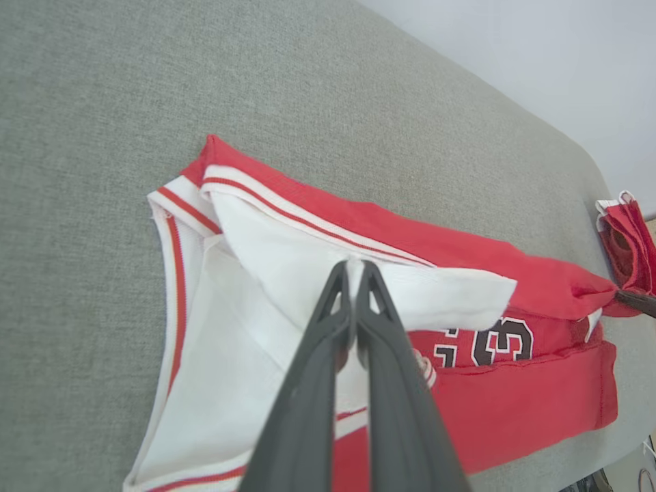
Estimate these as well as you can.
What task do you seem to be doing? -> I seem to be folding or spreading out a piece of clothing on a grey surface.
What's the camera depth reading for point [497, 149]? -> Roughly 13.4 inches.
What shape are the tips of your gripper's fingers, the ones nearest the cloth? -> Narrow and tapered
Judging from the image, how far is the garment at [391, 233] from point [497, 149]? -> The distance is about 8.5 inches.
Would you say the garment at [391, 233] is behind point [96, 211], depth-wise, from the camera's view? -> Yep
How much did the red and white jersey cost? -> I can't tell the jersey's price from this photo.
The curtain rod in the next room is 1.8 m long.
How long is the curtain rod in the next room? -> The curtain rod in the next room is 1.8 m long.
